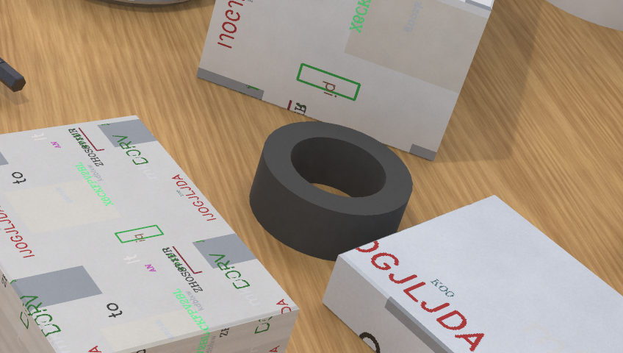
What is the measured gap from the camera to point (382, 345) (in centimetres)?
40.8

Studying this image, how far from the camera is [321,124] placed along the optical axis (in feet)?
1.538

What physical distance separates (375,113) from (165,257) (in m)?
0.144

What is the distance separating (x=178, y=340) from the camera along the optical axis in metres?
0.353

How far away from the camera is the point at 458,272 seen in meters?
0.420

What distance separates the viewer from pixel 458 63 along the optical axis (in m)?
0.482

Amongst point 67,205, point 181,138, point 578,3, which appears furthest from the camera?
point 578,3

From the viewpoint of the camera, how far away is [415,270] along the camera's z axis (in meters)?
0.415

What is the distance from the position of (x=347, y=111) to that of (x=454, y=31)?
5.1cm

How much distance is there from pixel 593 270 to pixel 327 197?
0.337 ft

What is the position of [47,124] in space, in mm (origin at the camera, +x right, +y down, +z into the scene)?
(-87, -17, 461)

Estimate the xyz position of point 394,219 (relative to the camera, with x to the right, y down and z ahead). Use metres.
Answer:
(0.026, 0.014, 0.444)

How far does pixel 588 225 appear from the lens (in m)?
0.498

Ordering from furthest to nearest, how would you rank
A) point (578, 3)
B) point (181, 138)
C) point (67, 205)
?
1. point (578, 3)
2. point (181, 138)
3. point (67, 205)

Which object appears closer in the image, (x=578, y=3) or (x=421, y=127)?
(x=421, y=127)

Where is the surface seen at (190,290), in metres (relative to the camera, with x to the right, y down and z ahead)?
(-0.032, 0.030, 0.368)

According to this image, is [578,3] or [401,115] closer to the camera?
[401,115]

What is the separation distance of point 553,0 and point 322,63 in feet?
0.611

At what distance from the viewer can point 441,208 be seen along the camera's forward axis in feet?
1.582

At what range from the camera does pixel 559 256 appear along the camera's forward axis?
44.1cm

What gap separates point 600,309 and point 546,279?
0.019 metres

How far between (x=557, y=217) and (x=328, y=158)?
3.50 inches
